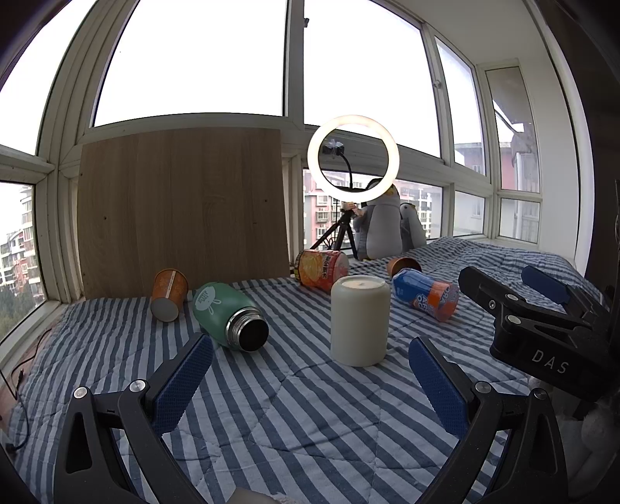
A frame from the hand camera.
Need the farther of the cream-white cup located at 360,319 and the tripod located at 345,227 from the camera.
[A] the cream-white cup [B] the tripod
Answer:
[B]
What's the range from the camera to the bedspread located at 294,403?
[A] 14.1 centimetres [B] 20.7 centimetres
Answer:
[B]
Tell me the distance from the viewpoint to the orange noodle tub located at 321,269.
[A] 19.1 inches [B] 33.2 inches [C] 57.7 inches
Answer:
[A]
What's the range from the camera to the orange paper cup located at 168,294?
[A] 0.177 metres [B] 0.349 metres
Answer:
[B]
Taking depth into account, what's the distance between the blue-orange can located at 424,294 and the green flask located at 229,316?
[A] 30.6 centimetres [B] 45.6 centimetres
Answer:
[A]
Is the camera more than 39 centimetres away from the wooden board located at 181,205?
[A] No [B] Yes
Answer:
[B]
